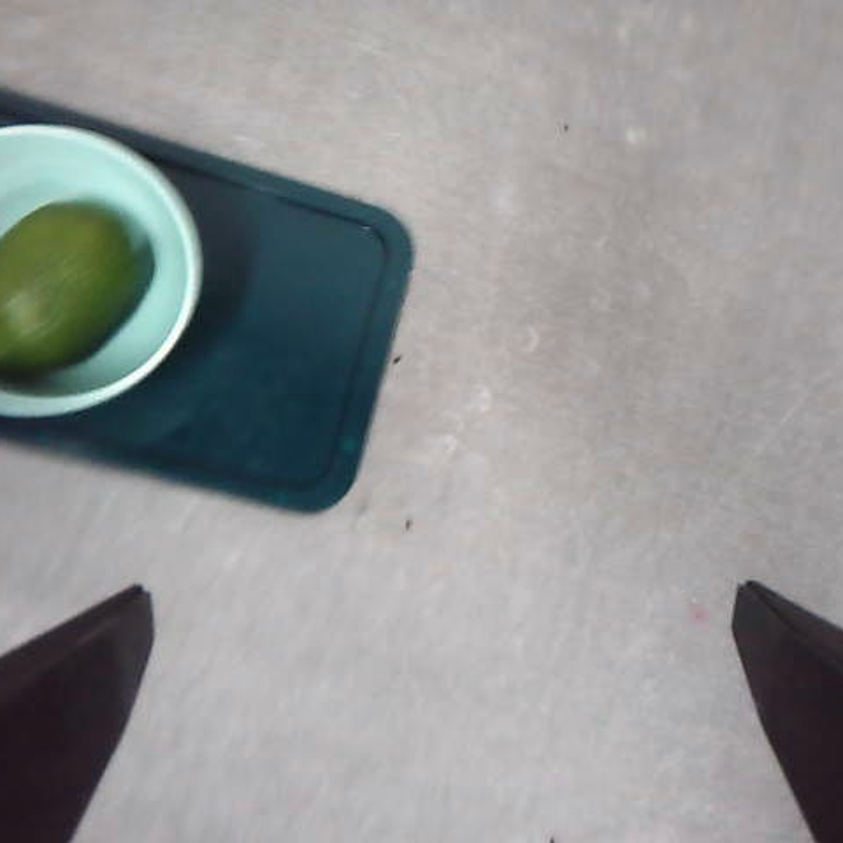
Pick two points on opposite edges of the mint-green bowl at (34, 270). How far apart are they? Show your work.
Actual size ≈ 12.1 cm
Edges: (34, 125), (34, 415)
Size in the image = 415 - 125 = 290 px
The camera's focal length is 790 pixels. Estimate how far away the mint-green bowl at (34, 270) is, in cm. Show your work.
Distance = focal length * actual size / size in the image = 790 * 12.1 / 290 = 33.0 cm
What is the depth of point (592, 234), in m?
0.443
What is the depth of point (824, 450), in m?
0.449
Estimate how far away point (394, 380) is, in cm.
40.4
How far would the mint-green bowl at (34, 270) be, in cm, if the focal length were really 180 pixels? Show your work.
Distance = focal length * actual size / size in the image = 180 * 12.1 / 290 = 7.5 cm
